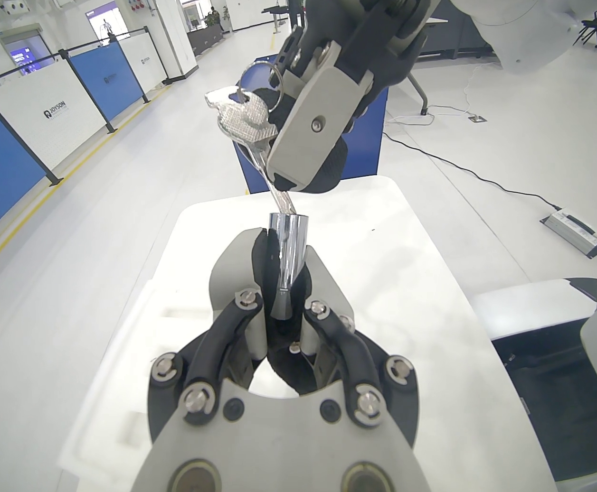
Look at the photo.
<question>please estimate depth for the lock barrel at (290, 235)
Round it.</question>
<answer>About 10 cm.</answer>
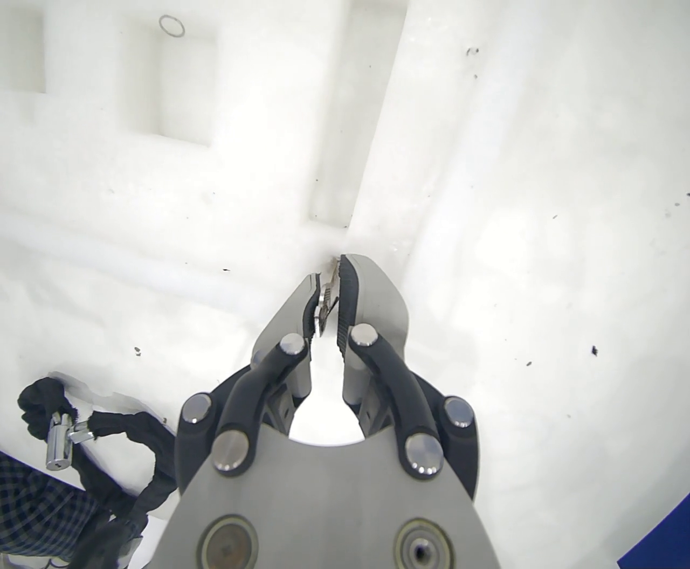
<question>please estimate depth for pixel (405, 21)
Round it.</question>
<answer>About 10 cm.</answer>
